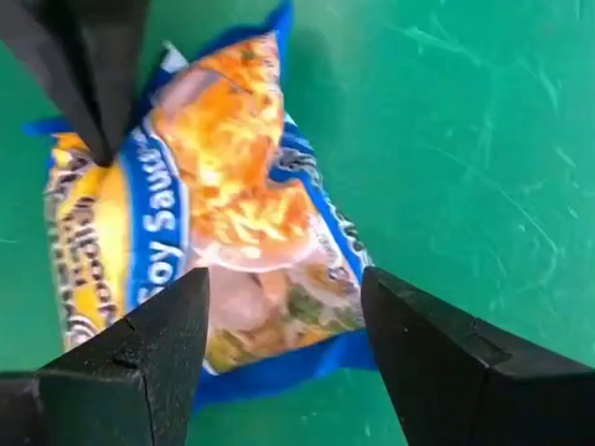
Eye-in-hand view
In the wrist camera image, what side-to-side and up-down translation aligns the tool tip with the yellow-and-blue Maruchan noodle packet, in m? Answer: left by 0.027 / up by 0.016
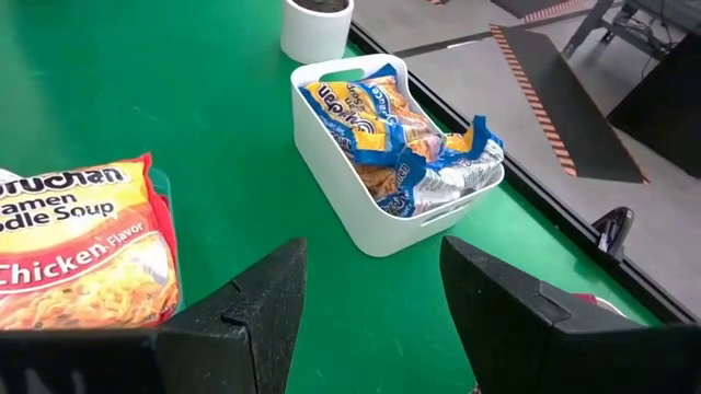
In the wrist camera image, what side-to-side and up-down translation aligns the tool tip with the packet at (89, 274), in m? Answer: left by 0.147 / down by 0.049
